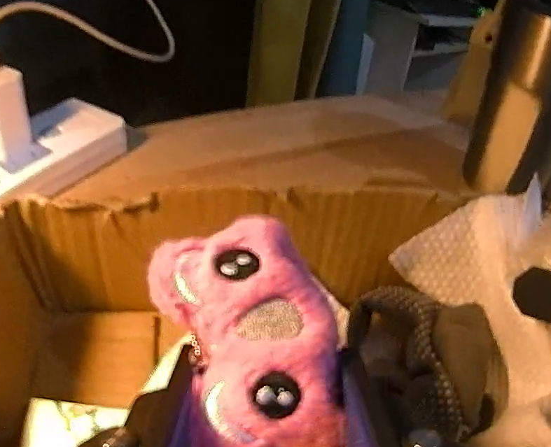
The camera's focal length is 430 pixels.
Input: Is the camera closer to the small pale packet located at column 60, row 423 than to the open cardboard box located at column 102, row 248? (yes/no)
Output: Yes
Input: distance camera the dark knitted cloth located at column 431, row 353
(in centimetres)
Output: 16.0 cm
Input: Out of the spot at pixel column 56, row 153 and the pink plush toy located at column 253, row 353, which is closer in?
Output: The pink plush toy located at column 253, row 353
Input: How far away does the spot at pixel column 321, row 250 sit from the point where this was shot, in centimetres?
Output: 18.5 cm
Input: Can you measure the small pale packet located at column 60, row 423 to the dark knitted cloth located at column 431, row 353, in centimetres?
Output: 14.2 cm
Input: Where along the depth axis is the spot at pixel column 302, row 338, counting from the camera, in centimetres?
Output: 10.2 cm
